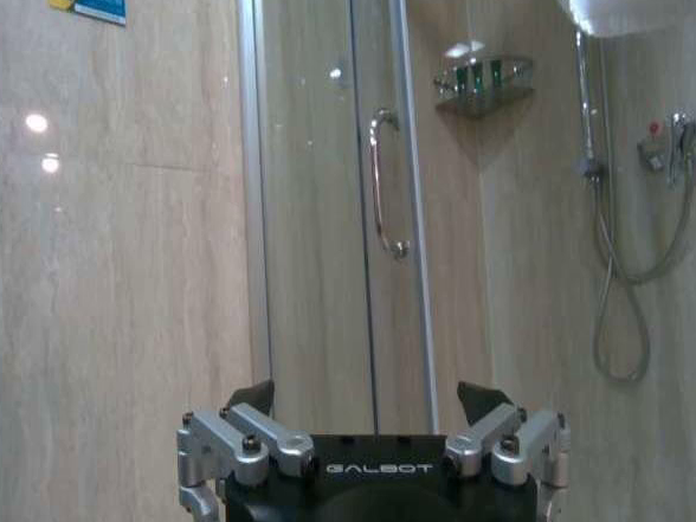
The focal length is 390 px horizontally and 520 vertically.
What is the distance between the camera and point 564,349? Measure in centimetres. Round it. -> around 110cm
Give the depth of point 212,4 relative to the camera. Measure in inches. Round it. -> around 34in
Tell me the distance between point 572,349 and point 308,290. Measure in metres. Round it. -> around 0.81m
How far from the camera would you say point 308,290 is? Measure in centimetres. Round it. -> around 70cm
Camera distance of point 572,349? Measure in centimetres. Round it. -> around 108cm
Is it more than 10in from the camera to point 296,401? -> yes
